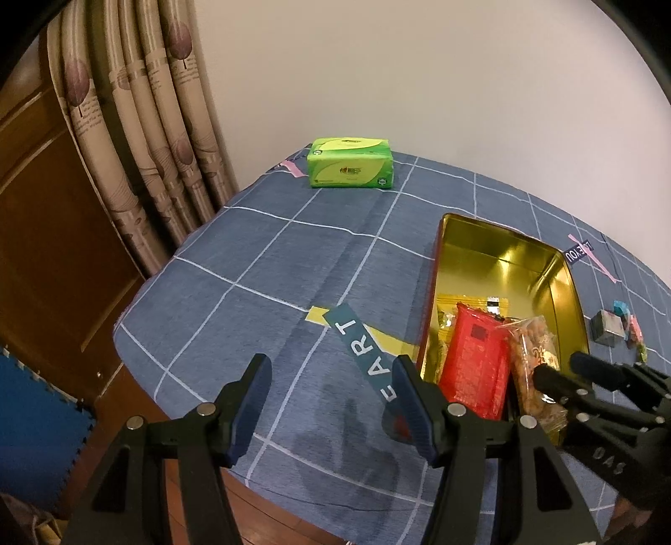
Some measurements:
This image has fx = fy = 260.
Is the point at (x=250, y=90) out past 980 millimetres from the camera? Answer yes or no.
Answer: no
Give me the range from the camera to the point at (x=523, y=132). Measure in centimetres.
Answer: 32.6 centimetres
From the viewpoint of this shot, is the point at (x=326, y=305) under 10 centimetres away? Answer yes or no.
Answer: no
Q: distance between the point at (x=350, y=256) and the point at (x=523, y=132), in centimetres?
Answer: 44.5 centimetres
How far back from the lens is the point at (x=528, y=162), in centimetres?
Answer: 36.0 centimetres
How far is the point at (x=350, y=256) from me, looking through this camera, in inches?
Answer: 11.7 inches
